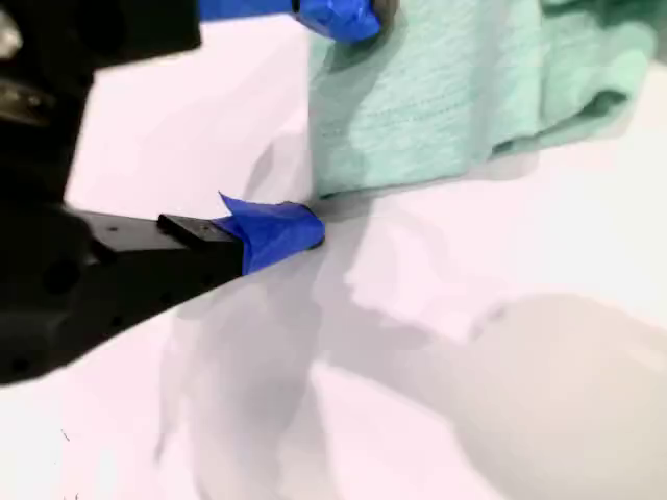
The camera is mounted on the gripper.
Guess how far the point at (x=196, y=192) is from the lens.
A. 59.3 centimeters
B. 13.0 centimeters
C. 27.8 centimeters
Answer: B.
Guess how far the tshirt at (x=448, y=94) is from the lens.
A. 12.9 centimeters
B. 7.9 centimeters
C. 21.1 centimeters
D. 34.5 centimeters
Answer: B.
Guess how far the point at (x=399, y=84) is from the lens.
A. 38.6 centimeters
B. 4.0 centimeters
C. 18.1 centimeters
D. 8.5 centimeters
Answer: D.
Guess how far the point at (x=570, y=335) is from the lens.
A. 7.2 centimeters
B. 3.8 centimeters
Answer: A.
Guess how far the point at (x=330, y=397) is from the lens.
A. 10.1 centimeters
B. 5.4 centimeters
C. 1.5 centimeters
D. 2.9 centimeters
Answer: A.
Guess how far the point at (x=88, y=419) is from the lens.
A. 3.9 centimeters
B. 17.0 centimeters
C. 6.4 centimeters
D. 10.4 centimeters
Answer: B.
